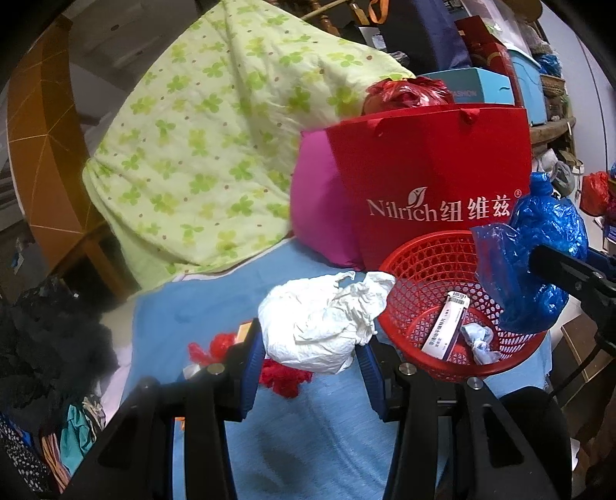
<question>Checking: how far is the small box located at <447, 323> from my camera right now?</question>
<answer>Roughly 31.3 centimeters from the viewpoint.</answer>
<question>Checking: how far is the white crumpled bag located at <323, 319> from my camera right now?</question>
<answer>Roughly 9.8 centimeters from the viewpoint.</answer>
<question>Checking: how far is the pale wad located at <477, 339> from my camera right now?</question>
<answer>Roughly 28.6 centimeters from the viewpoint.</answer>
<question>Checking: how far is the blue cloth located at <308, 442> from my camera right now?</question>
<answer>Roughly 26.1 centimeters from the viewpoint.</answer>
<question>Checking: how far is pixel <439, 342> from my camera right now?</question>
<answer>Roughly 29.4 centimeters from the viewpoint.</answer>
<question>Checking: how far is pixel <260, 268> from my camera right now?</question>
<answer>Roughly 76.3 centimeters from the viewpoint.</answer>
